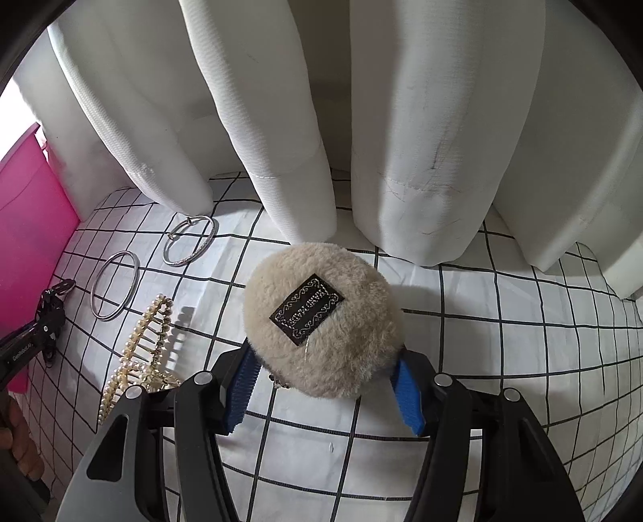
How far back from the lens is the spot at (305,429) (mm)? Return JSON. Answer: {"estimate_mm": 116}
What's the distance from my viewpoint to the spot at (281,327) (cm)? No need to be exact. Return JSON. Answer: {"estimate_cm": 9}
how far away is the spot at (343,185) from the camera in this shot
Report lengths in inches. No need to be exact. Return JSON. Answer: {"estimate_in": 8}
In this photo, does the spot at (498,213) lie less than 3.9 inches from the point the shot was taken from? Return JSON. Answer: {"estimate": false}
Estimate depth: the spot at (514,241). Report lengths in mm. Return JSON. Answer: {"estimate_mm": 165}
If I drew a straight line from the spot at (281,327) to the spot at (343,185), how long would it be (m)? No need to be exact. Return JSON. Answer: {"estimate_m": 0.15}
